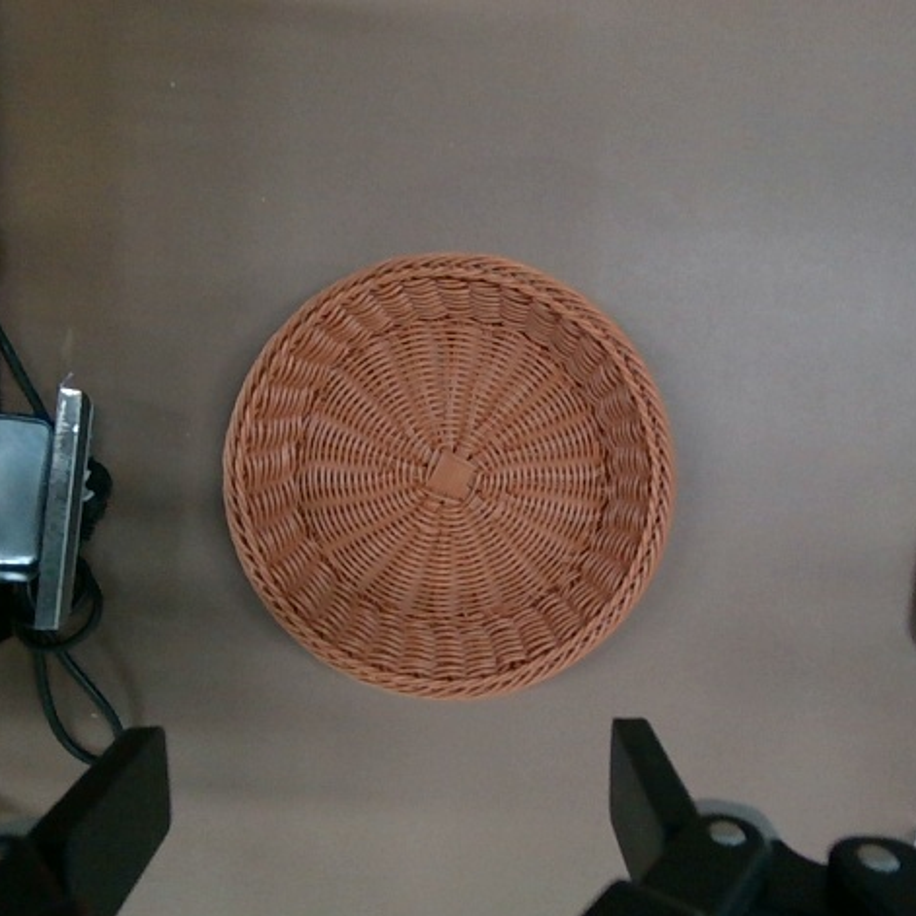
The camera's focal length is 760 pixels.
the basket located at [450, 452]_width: 11.4 inches
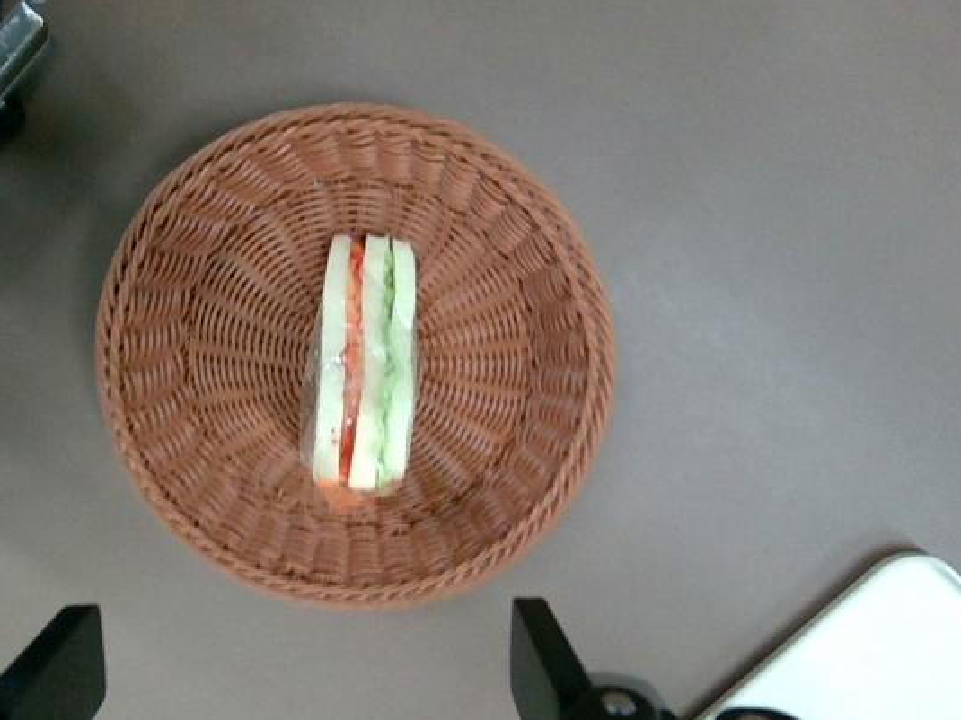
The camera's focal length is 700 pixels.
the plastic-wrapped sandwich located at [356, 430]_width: 2.1 inches
